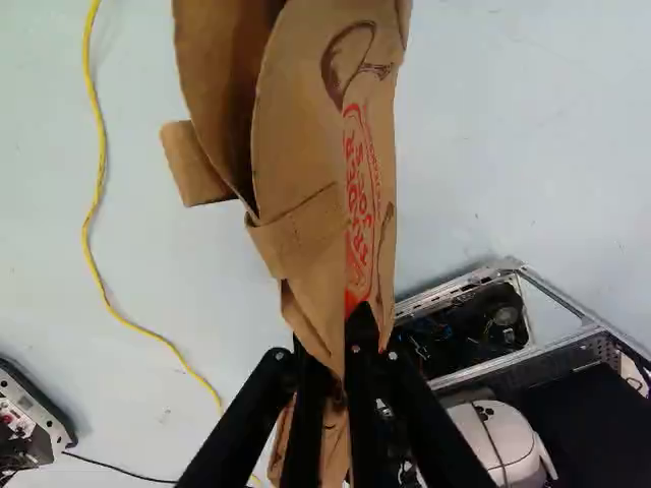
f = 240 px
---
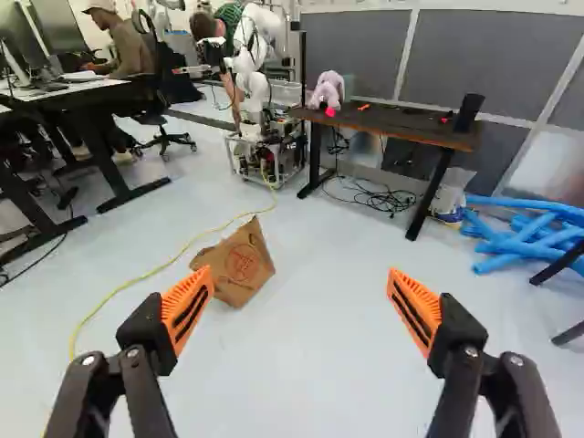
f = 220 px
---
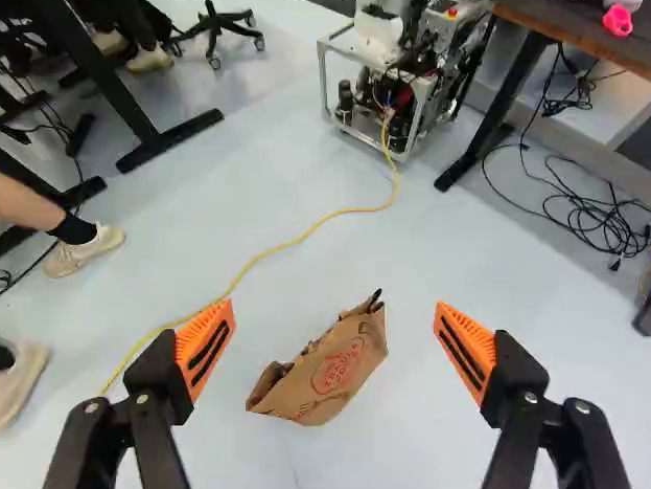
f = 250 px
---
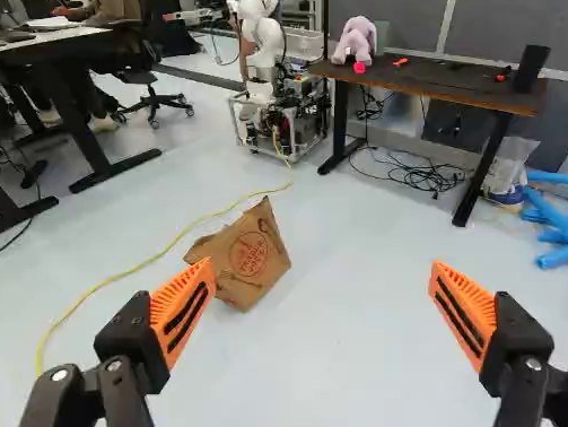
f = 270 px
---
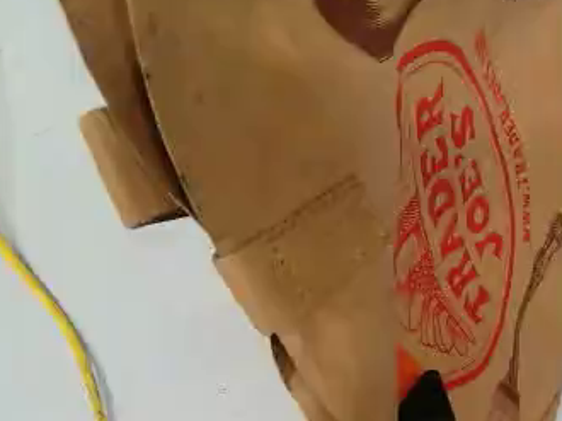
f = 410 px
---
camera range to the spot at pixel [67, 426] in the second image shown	7.4 cm
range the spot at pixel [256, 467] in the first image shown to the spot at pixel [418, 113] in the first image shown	142.2 cm
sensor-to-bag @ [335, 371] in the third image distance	63.8 cm
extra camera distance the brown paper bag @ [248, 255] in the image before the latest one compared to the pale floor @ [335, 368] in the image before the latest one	18.5 cm
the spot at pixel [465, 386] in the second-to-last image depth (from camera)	78.7 cm
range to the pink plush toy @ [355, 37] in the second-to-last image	136.9 cm
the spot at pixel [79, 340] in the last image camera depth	50.0 cm
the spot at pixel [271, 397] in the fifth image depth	44.5 cm
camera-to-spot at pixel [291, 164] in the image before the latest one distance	186.2 cm
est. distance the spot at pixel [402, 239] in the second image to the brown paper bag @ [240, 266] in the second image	102.2 cm
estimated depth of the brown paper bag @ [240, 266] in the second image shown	104.3 cm
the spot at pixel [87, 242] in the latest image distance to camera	45.8 cm
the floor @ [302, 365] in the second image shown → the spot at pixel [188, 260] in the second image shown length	85.7 cm
